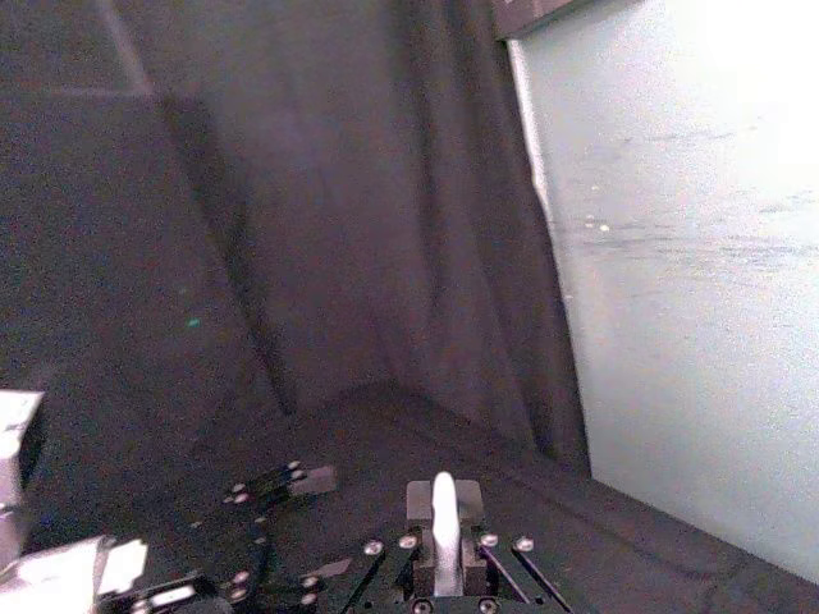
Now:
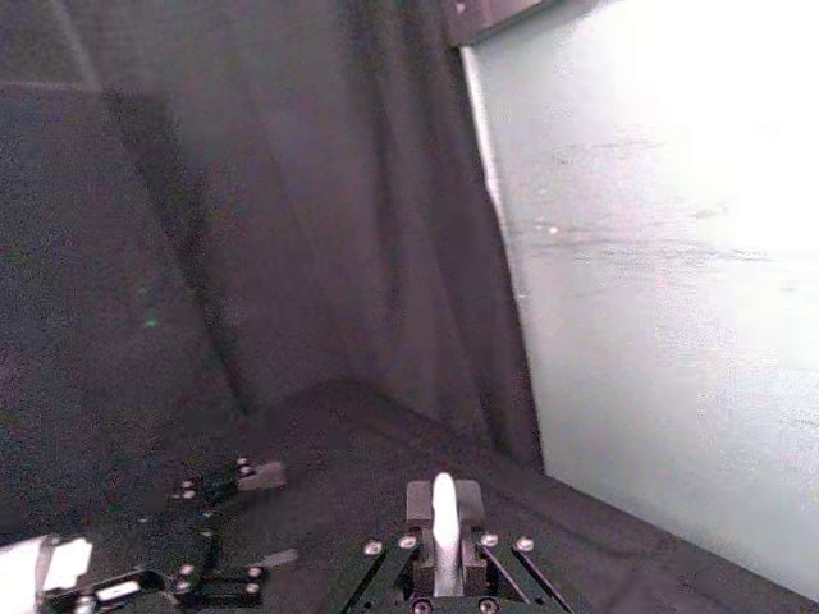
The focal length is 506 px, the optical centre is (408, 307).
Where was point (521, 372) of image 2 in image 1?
[569, 376]
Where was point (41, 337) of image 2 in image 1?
[91, 337]
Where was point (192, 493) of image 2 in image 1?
[243, 497]
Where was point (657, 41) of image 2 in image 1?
[725, 23]
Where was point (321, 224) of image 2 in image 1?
[364, 223]
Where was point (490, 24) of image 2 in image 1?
[540, 15]
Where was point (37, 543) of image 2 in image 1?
[94, 543]
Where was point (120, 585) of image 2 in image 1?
[175, 590]
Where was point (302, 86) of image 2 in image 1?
[345, 83]
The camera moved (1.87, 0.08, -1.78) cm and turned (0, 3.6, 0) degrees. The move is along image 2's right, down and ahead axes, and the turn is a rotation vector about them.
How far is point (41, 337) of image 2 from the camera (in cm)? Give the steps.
Match in image 1: (91, 337)
Lens distortion: small
With the camera's turn undone = (91, 337) rotated by (0, -3.6, 0) degrees = (45, 338)
Disparity in x = 45 - 41 = 4 px, too small to triangulate
Depth by eye ≈ 65.9 cm
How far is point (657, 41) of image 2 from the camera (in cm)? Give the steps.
Match in image 1: (725, 23)
Lens distortion: small
With the camera's turn undone = (725, 23) rotated by (0, -3.6, 0) degrees = (682, 33)
Disparity in x = 682 - 657 = 25 px
Pixels from centre = 682 - 408 = 274 px
Depth = (focal length * move right - pixels from centre * move ahead) / disparity = (506 * 1.87 - 274 * (-1.78)) / 25 = (946.22 - (-487.72)) / 25 = 1433.94 / 25 = 57.4 cm
